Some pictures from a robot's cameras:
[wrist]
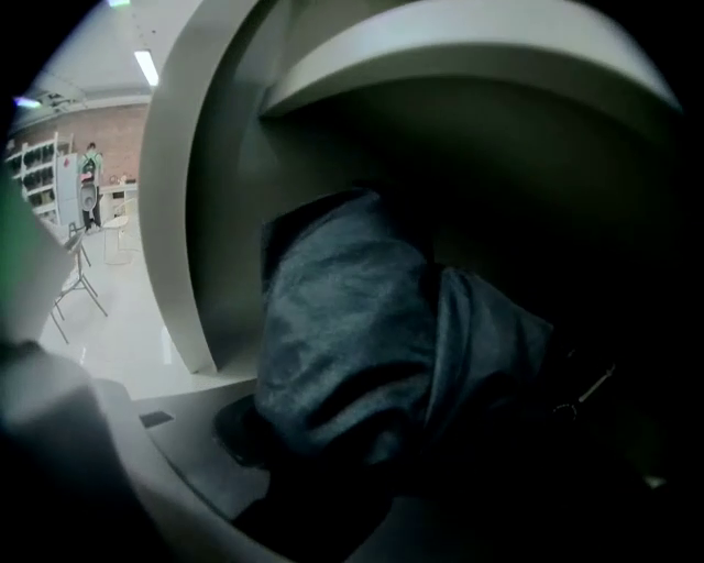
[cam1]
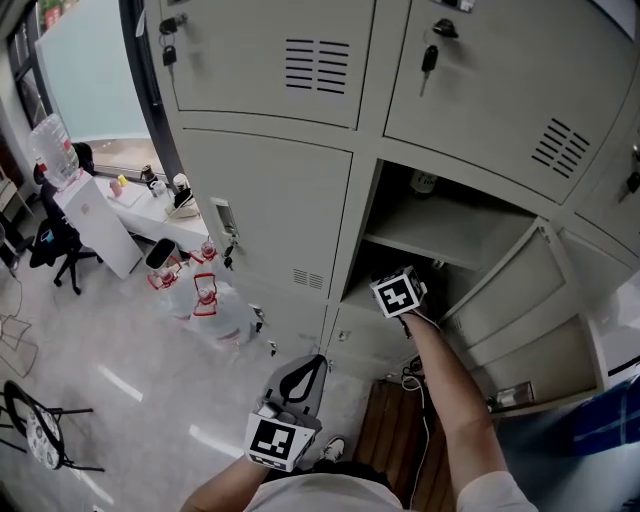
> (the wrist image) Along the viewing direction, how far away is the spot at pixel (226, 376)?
11.7 cm
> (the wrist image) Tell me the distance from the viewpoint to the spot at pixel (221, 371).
11.5 cm
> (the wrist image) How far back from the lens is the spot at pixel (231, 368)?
11.7 cm
